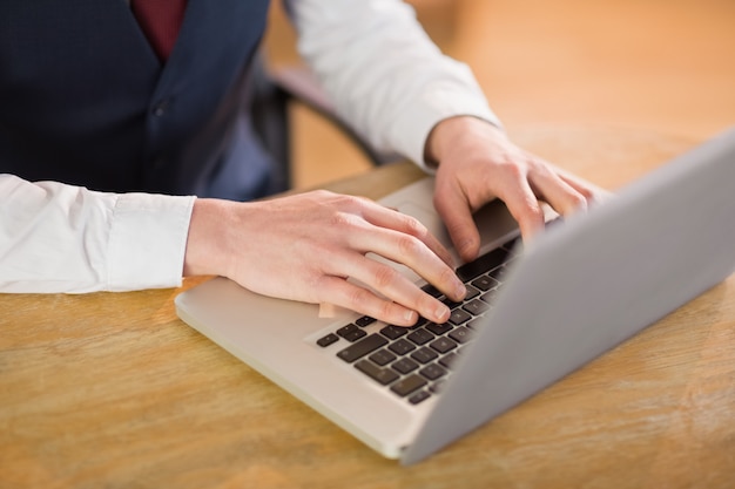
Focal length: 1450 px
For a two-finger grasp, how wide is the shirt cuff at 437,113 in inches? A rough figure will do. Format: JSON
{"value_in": 3}
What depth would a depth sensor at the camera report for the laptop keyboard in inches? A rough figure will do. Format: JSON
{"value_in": 38}
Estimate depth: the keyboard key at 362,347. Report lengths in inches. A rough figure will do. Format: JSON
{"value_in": 37}
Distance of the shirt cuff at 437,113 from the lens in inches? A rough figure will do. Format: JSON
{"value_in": 48}
